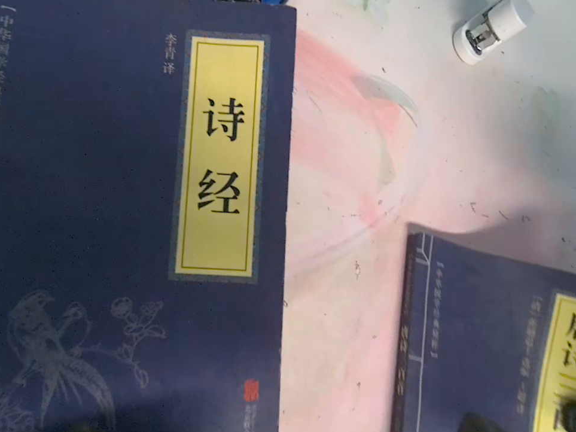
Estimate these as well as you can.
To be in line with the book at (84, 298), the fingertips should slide 7.0 centimetres to the left.
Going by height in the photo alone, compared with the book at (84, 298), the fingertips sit lower.
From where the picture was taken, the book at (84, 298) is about 14.3 centimetres away.
